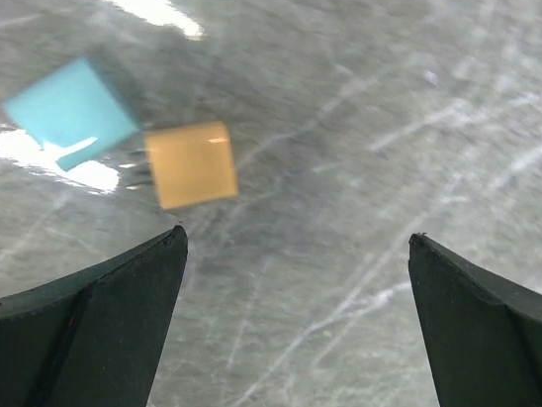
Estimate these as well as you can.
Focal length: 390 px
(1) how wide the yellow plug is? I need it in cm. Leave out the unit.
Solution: 4
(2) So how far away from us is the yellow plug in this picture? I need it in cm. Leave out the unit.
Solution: 21
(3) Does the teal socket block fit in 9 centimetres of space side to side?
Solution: yes
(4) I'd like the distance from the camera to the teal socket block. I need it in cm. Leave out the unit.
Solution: 18
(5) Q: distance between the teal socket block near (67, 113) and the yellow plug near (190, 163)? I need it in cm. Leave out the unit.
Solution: 6
